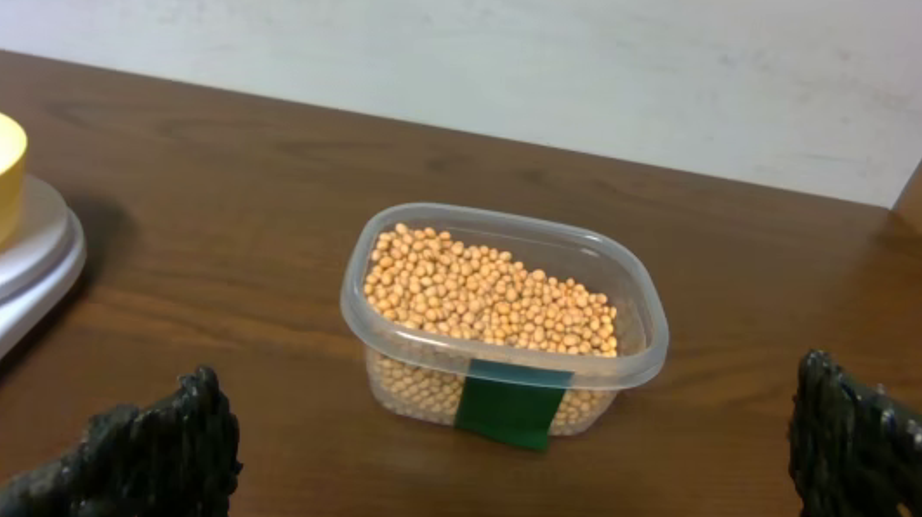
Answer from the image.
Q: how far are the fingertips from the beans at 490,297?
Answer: 0.202 metres
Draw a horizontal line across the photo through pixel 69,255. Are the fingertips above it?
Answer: no
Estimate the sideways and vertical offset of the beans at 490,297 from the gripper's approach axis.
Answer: left 0.006 metres; down 0.087 metres
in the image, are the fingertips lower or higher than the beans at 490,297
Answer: lower
